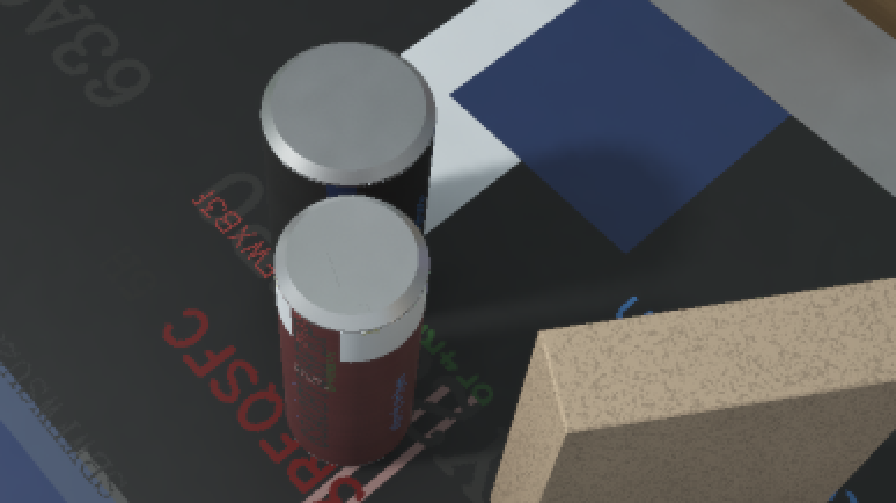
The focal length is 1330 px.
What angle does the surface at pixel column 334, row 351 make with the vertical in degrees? 0
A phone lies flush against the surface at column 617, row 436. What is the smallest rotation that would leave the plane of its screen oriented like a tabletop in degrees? 89
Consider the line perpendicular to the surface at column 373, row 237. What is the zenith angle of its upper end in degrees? 0
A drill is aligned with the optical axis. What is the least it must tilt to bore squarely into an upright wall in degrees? 60
